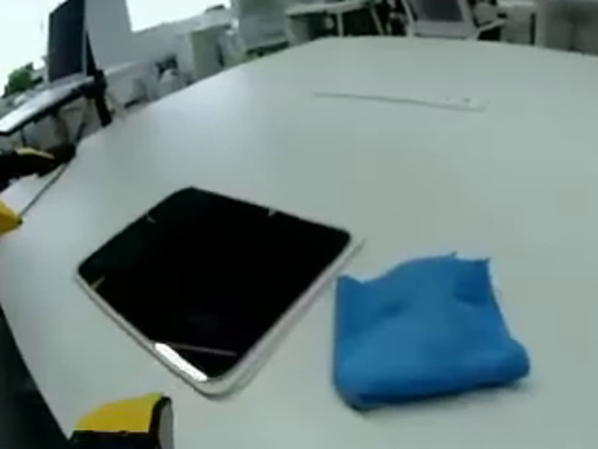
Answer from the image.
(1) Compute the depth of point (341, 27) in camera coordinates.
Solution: 375.8 cm.
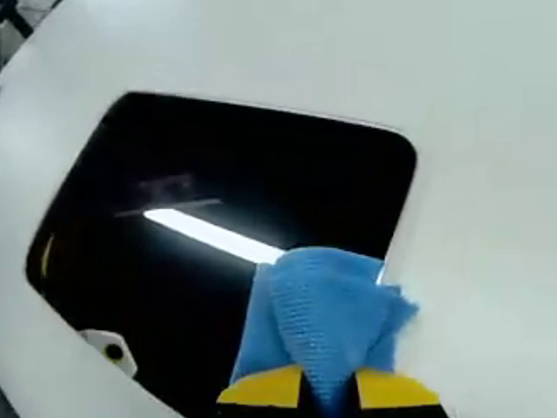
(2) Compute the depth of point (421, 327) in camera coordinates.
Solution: 12.5 cm.
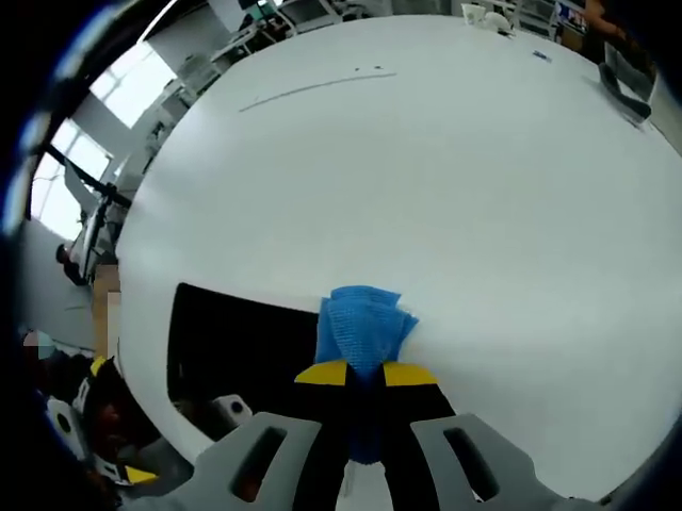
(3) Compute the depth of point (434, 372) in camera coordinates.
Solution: 12.5 cm.
